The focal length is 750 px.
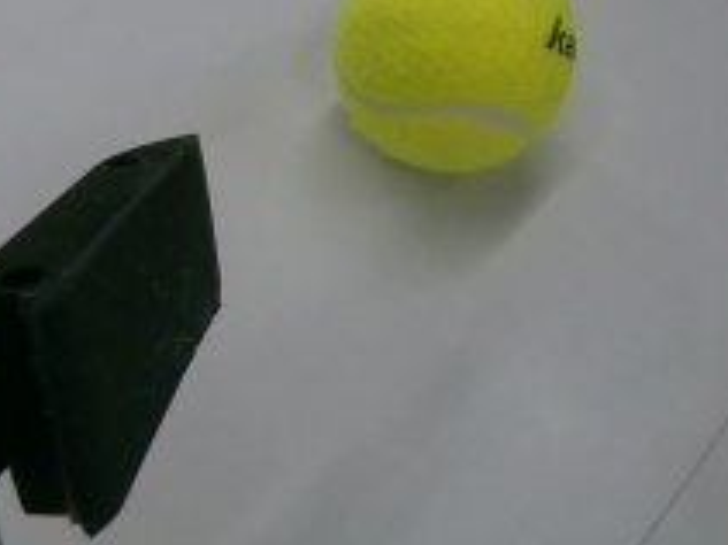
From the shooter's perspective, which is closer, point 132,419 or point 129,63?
point 132,419

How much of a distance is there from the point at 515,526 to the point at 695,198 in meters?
0.120

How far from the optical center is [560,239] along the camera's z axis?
0.213 m

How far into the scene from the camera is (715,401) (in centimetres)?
19.0

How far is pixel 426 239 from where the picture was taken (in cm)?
21.0

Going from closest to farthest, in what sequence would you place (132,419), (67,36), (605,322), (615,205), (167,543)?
(132,419) < (167,543) < (605,322) < (615,205) < (67,36)

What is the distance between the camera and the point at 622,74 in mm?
251

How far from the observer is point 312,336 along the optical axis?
0.633 feet

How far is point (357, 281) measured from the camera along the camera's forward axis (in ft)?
0.662

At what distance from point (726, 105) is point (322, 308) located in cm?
16.2

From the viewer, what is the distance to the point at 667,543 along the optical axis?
0.171 metres

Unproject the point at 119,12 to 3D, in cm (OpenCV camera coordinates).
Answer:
(-7.7, -8.4, 24.8)

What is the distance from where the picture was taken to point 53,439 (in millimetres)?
76

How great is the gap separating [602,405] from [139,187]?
13.9 cm

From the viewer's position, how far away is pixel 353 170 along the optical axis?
0.725 feet

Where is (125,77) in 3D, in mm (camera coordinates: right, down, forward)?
(-71, -59, 234)

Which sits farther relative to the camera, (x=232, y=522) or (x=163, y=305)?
(x=232, y=522)

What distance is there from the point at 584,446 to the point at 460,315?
0.151ft

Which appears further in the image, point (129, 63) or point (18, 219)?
point (129, 63)

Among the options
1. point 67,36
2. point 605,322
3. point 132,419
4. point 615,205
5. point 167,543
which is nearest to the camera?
point 132,419

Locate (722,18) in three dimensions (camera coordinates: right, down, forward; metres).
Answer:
(0.139, -0.099, 0.272)

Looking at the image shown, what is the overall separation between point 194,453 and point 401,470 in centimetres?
4.7

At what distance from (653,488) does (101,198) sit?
0.484 ft
